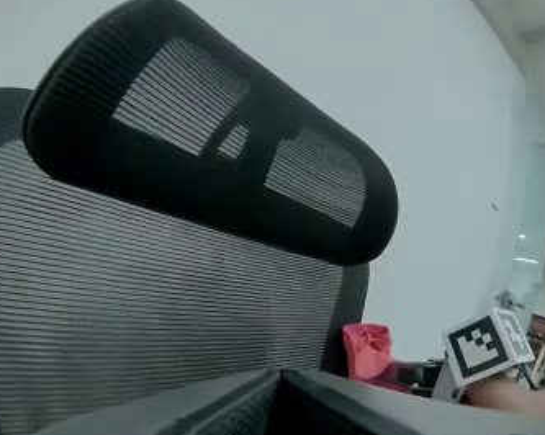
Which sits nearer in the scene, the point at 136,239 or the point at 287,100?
the point at 136,239

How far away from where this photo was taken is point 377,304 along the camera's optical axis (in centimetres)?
64.1

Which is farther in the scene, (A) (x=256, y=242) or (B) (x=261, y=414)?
(A) (x=256, y=242)

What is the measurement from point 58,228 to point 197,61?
16.5 cm

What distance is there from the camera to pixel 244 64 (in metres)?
0.216

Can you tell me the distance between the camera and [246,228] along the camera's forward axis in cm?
24.3

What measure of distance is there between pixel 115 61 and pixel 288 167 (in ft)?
0.570

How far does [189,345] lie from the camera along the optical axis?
0.205m

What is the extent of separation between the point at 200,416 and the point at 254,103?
237mm

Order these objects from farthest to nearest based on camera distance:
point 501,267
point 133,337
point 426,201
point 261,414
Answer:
point 501,267, point 426,201, point 133,337, point 261,414

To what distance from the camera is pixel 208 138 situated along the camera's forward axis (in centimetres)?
19.7

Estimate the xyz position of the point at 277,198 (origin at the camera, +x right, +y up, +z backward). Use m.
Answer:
(0.005, 0.019, -0.248)

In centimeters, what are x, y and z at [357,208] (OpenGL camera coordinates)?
(10.1, 1.2, -28.4)

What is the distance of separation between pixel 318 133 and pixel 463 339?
27.8cm

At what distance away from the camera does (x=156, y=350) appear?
0.613 ft

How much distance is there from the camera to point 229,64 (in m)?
0.203

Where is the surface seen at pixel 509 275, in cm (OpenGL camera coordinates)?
(133.6, -28.7, -103.3)

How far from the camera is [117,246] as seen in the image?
0.179 m

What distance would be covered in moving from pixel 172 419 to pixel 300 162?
0.790 feet

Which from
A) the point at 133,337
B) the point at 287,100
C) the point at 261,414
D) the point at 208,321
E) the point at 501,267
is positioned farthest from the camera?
the point at 501,267

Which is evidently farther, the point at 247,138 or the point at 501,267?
the point at 501,267

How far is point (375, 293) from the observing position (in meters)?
0.635

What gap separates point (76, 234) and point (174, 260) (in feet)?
0.271
